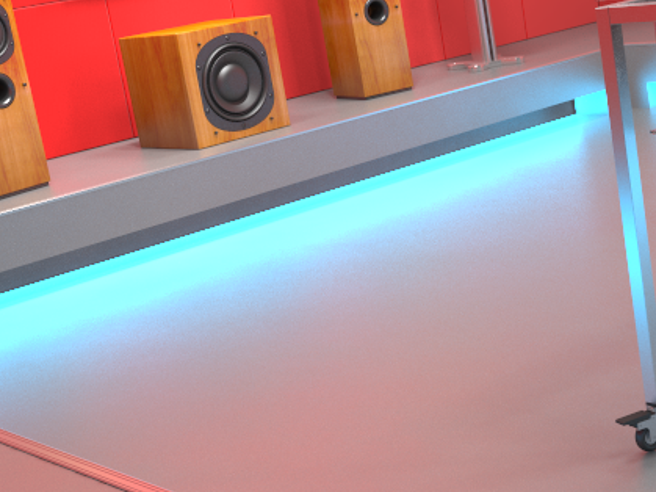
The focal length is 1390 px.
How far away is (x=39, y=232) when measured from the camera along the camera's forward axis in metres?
3.84

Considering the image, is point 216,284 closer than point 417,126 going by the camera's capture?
Yes

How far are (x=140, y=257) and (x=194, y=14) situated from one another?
4.01ft

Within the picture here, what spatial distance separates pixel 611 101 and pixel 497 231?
1722 millimetres

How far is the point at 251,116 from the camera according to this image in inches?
175

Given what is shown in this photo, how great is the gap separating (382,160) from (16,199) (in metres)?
1.37

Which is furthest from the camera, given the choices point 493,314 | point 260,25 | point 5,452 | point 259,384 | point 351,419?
point 260,25

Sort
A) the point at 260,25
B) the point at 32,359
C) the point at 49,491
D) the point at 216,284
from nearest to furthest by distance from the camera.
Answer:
the point at 49,491
the point at 32,359
the point at 216,284
the point at 260,25

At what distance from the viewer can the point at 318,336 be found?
3017mm

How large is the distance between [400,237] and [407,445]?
1562mm

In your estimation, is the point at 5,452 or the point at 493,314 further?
the point at 493,314

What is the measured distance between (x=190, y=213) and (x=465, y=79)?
1354 millimetres

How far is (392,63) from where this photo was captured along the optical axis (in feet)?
16.1

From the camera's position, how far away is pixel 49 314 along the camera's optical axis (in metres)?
3.65

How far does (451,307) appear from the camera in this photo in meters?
3.05

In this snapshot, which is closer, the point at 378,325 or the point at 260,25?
the point at 378,325

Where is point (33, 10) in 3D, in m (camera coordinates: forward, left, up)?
(4.64, 0.96, 0.77)

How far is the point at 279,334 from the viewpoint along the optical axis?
121 inches

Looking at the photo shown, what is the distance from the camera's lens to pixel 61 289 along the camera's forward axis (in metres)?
3.92

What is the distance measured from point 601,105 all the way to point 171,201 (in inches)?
77.7

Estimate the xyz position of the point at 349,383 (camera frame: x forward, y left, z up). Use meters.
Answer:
(2.67, -0.04, -0.26)

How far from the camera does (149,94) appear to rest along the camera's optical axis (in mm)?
4478

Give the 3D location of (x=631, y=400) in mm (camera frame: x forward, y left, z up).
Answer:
(2307, -511, -260)
